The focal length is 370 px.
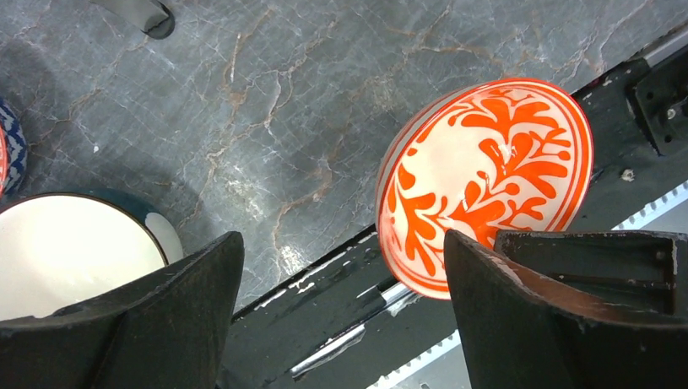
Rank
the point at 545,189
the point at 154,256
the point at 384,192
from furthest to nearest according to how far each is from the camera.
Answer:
1. the point at 154,256
2. the point at 545,189
3. the point at 384,192

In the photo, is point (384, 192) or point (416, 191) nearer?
point (384, 192)

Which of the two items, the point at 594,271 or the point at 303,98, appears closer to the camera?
the point at 594,271

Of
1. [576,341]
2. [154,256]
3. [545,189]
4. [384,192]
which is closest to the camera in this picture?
[576,341]

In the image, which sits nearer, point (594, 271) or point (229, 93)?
point (594, 271)

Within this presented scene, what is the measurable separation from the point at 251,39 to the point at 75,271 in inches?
7.70

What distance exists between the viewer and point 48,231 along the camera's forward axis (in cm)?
21.4

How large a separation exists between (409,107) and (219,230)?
0.172 metres

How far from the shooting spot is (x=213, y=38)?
0.836 ft

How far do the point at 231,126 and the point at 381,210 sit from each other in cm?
15.5

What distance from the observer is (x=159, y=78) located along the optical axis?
0.256 metres

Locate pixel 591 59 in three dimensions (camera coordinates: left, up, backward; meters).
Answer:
(-0.195, 0.106, -0.283)

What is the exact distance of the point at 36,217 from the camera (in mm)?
207

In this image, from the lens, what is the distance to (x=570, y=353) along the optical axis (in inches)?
2.55

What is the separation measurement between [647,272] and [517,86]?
0.340 ft

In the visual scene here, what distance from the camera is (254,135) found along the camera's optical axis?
269 mm

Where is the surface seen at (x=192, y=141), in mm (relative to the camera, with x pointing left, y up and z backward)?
(110, 39, -266)

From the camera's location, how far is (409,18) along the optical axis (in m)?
0.265

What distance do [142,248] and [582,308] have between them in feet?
0.733

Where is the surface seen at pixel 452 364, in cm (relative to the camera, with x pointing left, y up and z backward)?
(-9.5, -14.8, -31.6)

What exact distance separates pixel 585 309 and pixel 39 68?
0.329 metres

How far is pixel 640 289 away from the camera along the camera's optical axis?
159 millimetres

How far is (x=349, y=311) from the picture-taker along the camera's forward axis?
0.982ft
